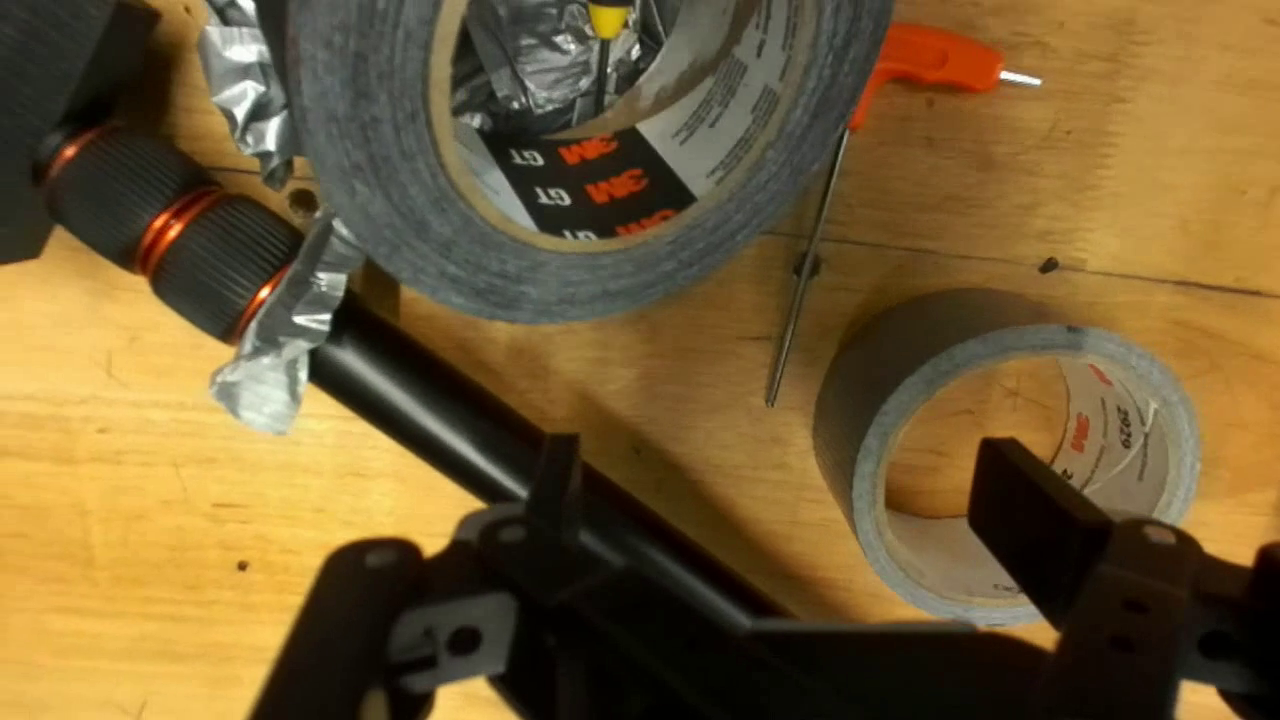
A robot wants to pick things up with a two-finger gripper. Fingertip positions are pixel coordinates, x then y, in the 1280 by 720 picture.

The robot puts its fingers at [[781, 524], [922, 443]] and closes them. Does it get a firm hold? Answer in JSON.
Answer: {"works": true}

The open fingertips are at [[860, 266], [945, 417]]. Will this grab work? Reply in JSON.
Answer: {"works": true}

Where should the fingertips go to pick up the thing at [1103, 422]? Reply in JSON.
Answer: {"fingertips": [[1017, 379], [1109, 292]]}

